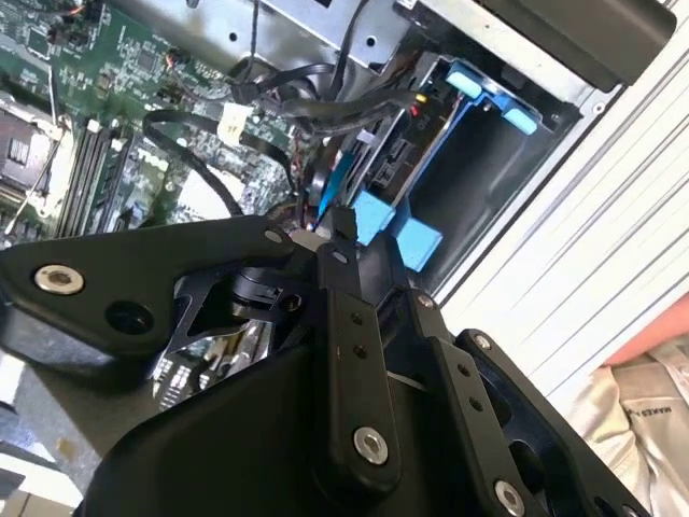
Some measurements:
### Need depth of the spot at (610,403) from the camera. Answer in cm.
The camera is 55.6 centimetres from the spot at (610,403).

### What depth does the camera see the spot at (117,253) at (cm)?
Close to 7.7 centimetres.

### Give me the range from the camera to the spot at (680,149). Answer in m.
The spot at (680,149) sits about 0.352 metres away.

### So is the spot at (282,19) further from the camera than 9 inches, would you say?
yes

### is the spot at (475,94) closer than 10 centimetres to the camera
no

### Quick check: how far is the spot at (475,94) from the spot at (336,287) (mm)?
Roughly 134 millimetres.

